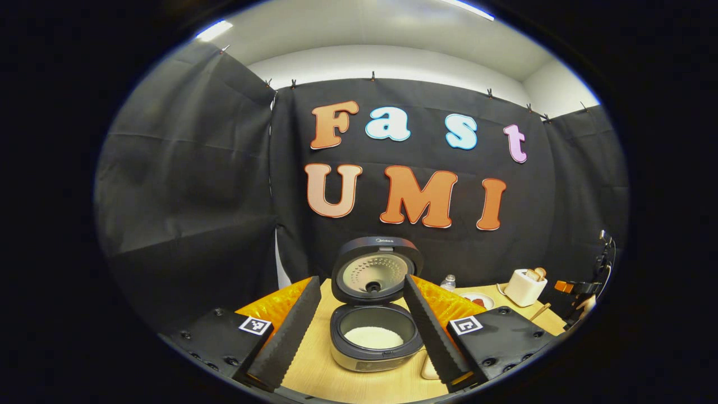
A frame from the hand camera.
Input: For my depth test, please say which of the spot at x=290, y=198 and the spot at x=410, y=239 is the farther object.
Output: spot at x=290, y=198
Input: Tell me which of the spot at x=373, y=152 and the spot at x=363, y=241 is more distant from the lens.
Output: spot at x=373, y=152
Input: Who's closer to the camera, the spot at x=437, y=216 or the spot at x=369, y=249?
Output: spot at x=369, y=249
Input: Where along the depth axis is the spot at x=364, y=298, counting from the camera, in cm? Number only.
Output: 44.3
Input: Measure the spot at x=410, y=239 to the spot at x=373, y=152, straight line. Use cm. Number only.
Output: 53.6
